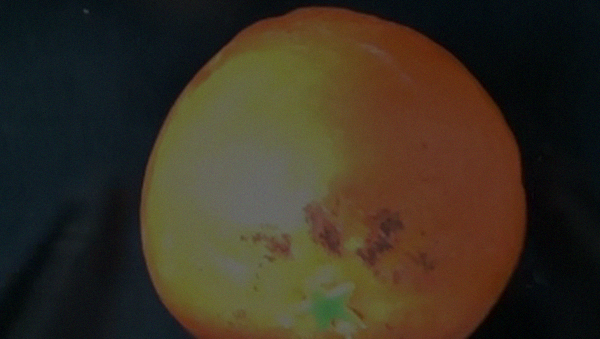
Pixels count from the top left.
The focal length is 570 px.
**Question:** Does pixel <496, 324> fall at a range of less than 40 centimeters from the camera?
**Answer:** yes

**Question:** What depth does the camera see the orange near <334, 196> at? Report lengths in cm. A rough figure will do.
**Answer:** 8

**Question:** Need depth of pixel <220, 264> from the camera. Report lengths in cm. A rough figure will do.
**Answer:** 8

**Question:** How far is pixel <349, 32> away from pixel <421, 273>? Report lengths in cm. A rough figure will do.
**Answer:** 4

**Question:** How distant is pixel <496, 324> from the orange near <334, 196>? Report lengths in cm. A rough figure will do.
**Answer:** 12

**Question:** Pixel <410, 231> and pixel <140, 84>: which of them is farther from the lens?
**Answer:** pixel <140, 84>

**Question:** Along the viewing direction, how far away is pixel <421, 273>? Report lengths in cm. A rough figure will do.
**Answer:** 8

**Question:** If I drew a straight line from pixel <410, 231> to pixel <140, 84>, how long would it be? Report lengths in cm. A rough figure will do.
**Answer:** 8

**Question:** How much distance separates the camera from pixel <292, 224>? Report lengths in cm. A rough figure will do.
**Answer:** 8

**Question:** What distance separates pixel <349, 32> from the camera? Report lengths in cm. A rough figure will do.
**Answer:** 9

